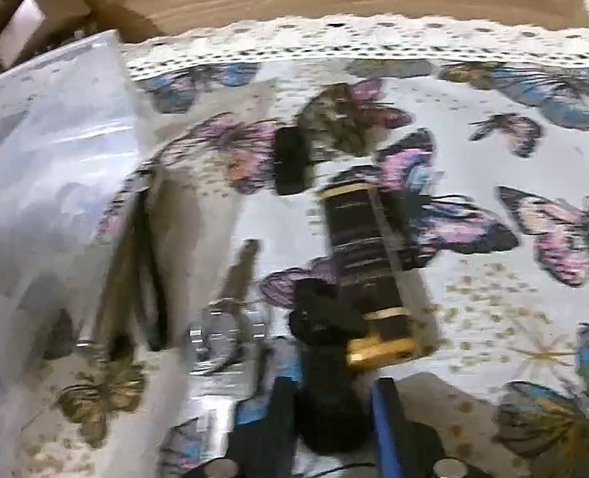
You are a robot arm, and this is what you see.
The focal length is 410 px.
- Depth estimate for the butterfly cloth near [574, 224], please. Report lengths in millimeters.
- Around 146 millimeters.
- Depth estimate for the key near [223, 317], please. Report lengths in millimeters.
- Around 150 millimeters.
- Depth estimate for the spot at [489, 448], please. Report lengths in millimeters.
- Around 101 millimeters.
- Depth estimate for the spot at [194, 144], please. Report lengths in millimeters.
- Around 223 millimeters.
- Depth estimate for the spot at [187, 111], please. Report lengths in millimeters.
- Around 250 millimeters.
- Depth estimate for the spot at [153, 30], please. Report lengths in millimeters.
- Around 351 millimeters.
